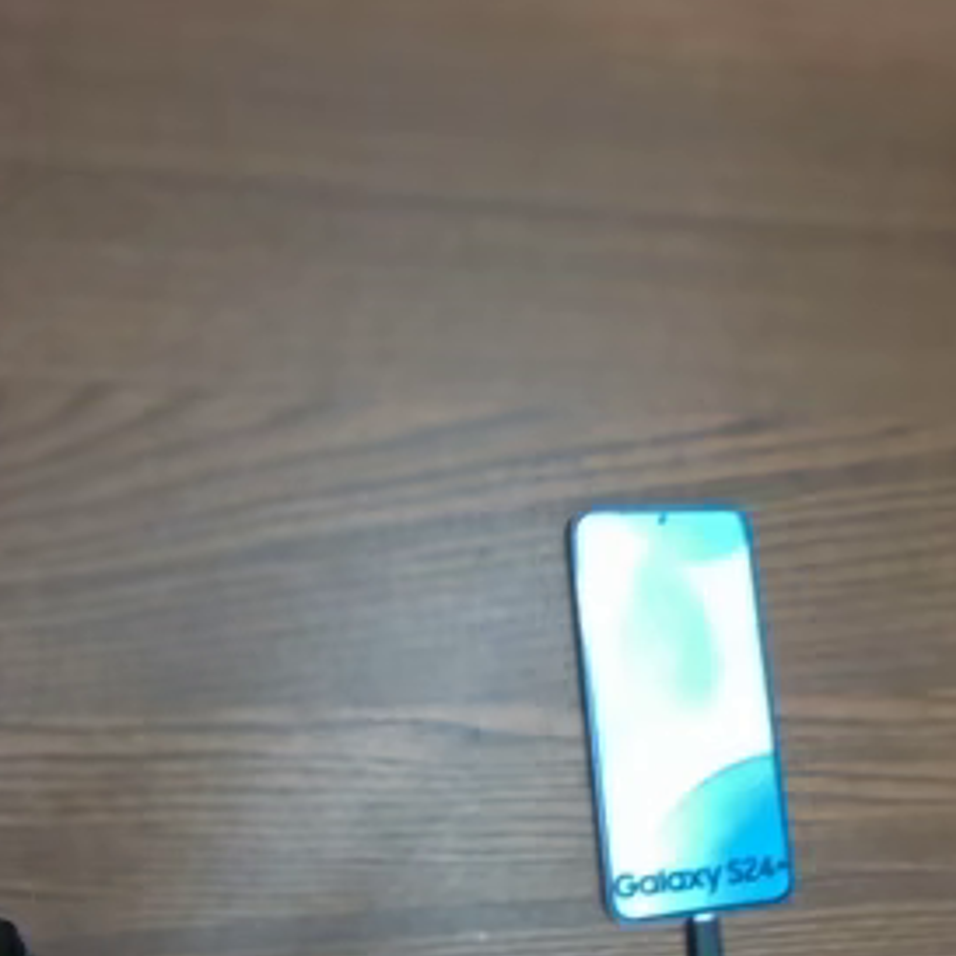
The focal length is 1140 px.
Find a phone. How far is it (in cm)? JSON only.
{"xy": [681, 719], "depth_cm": 44.3}
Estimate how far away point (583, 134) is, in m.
0.49
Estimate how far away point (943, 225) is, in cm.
53.9
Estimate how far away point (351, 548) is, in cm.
42.7
